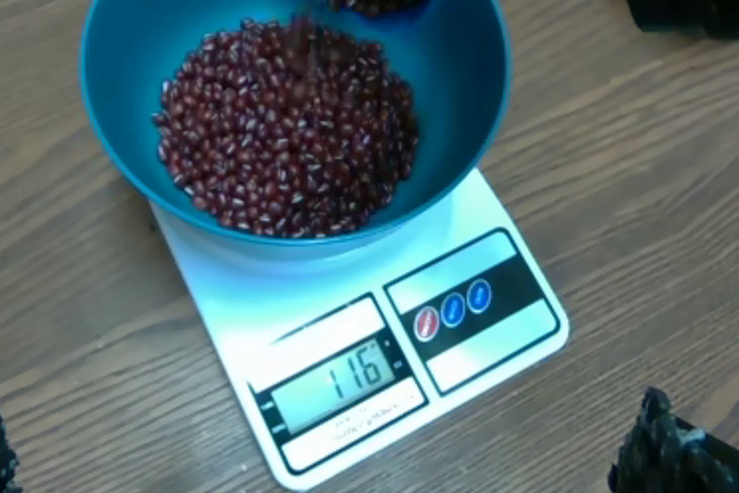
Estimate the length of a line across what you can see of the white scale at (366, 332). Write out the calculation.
Actual span ≈ 14.9 cm
Edge pixels: (220, 353), (507, 217)
Span in the image = sqrt((507 - 220)^2 + (353 - 217)^2) = 318 px
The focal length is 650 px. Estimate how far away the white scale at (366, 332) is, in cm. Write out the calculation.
Distance from the camera = focal length * actual span / span in the image = 650 * 14.9 / 318 = 30.5 cm
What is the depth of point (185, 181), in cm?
28.0
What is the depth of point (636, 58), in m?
0.378
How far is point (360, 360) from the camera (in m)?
0.286
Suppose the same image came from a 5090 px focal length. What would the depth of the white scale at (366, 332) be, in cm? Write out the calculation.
Distance from the camera = focal length * actual span / span in the image = 5090 * 14.9 / 318 = 238.5 cm
